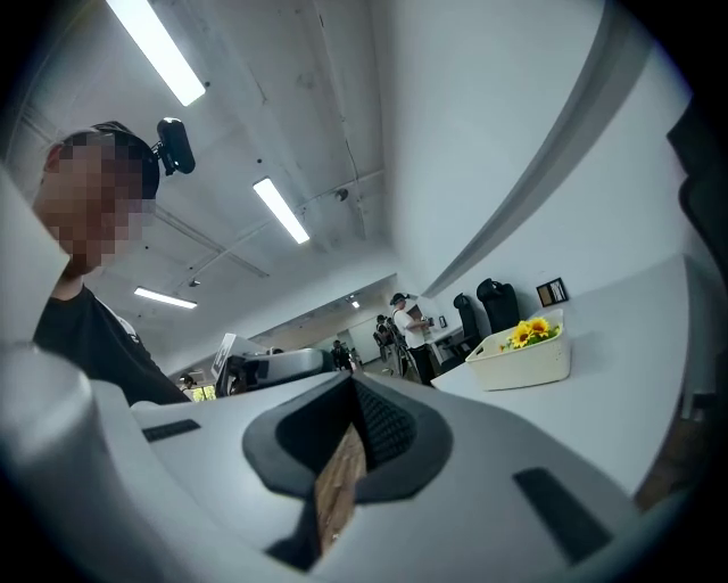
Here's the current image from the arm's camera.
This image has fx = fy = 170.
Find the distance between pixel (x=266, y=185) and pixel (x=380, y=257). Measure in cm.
245.5 cm
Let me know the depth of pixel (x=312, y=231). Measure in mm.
2890 mm
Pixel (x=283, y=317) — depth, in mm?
3346 mm
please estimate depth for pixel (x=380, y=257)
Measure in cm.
342.4 cm
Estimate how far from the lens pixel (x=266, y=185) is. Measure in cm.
140.0 cm
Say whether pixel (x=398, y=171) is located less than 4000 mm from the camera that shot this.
Yes
